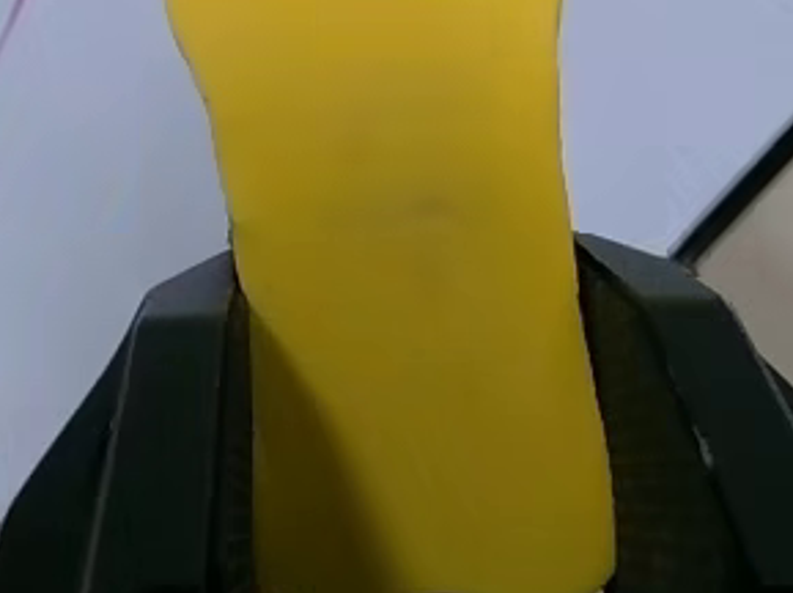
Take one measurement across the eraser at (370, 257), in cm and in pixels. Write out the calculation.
Real size ≈ 2.7 cm
Edge pixels: (238, 273), (570, 234)
Size in the image = √((570 - 238)² + (273 - 234)²) = 334 px
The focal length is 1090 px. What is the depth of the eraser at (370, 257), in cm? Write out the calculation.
Distance = focal length · real size / size in the image = 1090 · 2.7 / 334 = 8.8 cm
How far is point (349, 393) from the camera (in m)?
0.086
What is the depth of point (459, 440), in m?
0.084
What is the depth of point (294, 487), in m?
0.086
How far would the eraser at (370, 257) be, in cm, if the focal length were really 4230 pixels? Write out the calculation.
Distance = focal length · real size / size in the image = 4230 · 2.7 / 334 = 34.2 cm
